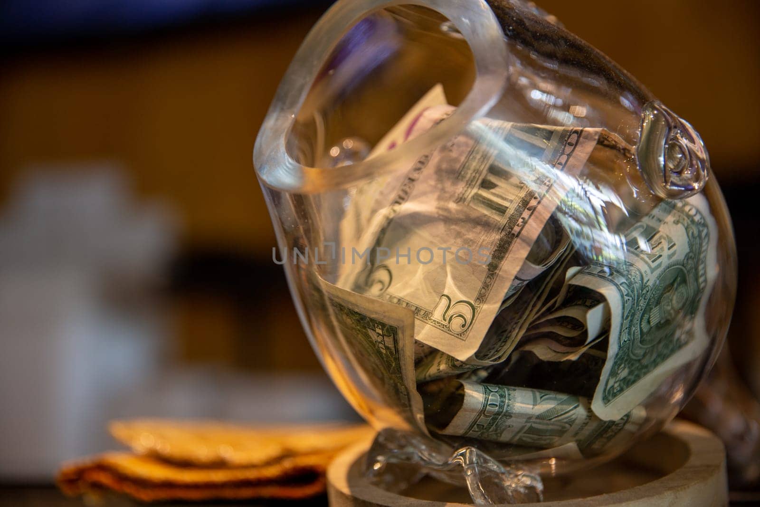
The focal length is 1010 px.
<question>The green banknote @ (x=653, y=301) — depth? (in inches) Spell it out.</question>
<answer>thirteen inches</answer>
